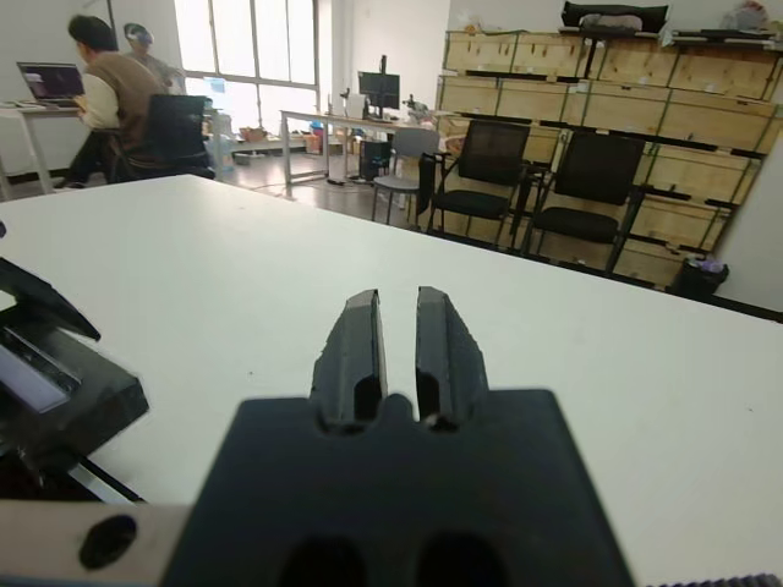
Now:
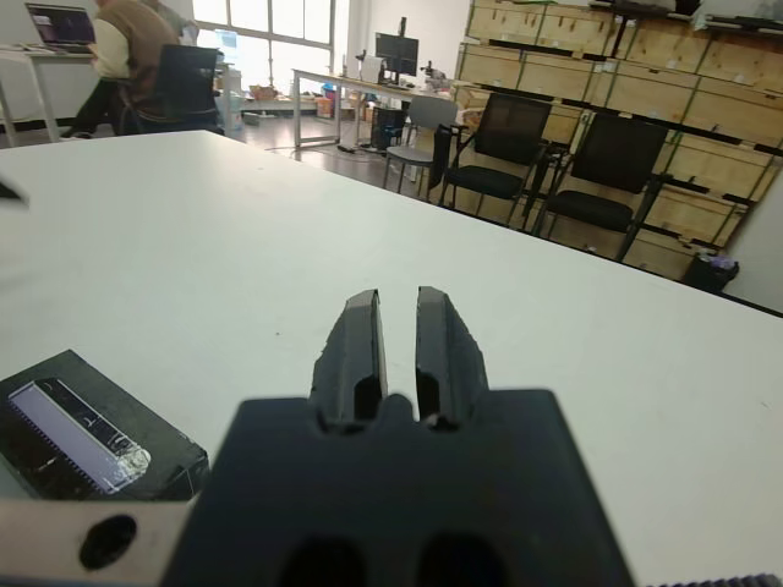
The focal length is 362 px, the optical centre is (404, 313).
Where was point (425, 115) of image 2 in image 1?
[408, 145]
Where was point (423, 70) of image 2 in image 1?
[406, 103]
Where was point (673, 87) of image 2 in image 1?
[646, 101]
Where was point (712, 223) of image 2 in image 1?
[698, 228]
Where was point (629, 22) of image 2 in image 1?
[599, 44]
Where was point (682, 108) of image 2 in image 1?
[656, 120]
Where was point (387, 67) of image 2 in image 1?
[370, 103]
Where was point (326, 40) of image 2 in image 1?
[311, 82]
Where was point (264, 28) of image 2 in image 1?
[252, 74]
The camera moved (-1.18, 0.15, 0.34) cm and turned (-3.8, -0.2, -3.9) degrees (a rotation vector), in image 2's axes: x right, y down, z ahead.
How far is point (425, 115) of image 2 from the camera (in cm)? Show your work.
Match in image 1: (408, 145)
Lens distortion: small
With the camera's turn undone = (408, 145) rotated by (3.8, 0.2, 3.9) degrees = (422, 116)
Disparity in x = 422 - 425 = -3 px, too small to triangulate
Depth ≈ 265.6 cm
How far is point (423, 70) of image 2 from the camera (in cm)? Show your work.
Match in image 1: (406, 103)
Lens distortion: small
With the camera's turn undone = (406, 103) rotated by (3.8, 0.2, 3.9) degrees = (423, 70)
Disparity in x = 423 - 423 = 0 px, too small to triangulate
Depth ≈ 421.0 cm
